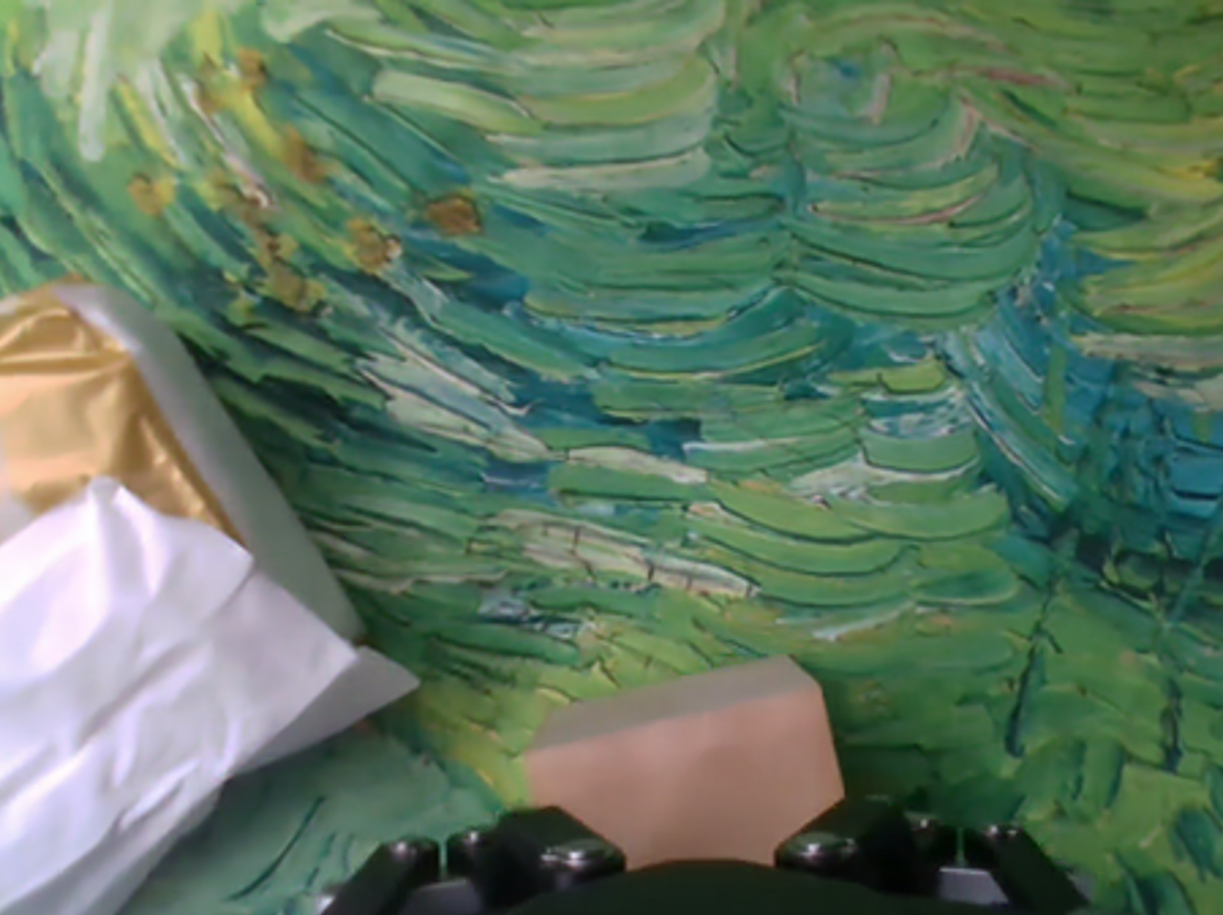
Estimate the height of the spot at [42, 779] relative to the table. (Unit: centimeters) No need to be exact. 5 cm.
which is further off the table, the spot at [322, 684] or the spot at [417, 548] The spot at [322, 684].
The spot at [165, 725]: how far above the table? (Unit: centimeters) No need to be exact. 5 cm.
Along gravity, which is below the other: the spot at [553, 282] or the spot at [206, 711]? The spot at [553, 282].
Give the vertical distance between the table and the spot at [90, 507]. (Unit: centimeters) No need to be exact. 6 cm.
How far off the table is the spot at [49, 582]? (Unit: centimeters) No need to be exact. 6 cm.
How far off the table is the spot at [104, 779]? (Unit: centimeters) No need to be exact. 5 cm.
